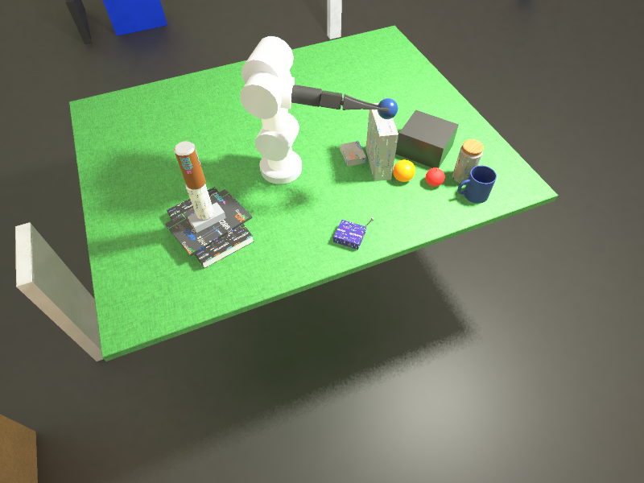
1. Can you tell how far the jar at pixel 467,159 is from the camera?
1.44m
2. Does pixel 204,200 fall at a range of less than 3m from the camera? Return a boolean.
true
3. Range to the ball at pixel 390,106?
1.23m
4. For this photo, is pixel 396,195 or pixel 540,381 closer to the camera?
pixel 396,195
